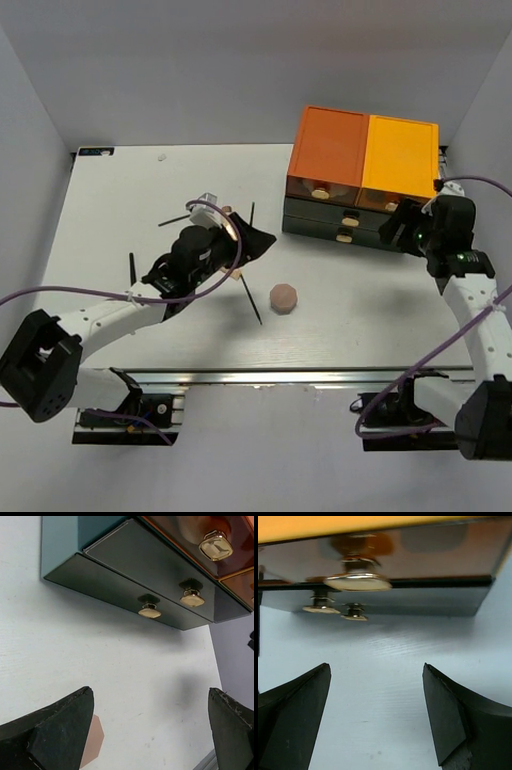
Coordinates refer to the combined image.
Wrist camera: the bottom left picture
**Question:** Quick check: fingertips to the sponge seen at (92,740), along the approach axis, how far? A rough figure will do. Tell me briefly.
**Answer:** 32 mm ahead.

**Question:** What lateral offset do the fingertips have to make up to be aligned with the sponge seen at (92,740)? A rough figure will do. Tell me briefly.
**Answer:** It's 75 mm to the left.

